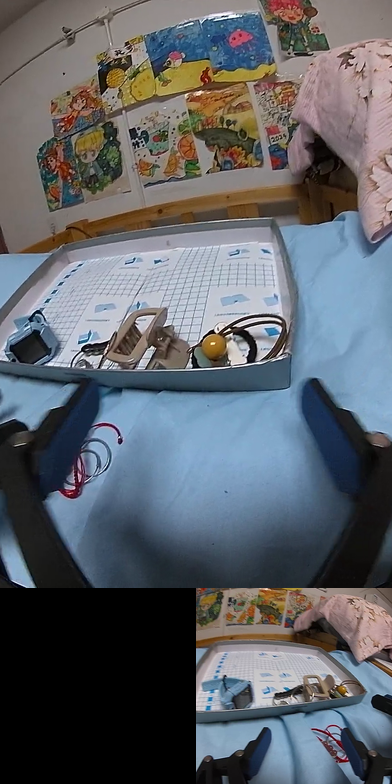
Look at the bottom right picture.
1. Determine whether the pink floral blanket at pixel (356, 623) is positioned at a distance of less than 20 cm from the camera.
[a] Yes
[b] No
[b] No
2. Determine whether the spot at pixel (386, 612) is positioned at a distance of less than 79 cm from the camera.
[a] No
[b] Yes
[b] Yes
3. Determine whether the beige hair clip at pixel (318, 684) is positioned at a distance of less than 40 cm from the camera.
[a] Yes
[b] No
[a] Yes
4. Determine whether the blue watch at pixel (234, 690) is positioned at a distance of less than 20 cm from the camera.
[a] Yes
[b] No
[a] Yes
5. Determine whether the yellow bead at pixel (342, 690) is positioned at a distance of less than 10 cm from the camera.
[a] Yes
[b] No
[b] No
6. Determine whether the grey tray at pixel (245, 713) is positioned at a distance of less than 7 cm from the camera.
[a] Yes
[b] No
[b] No
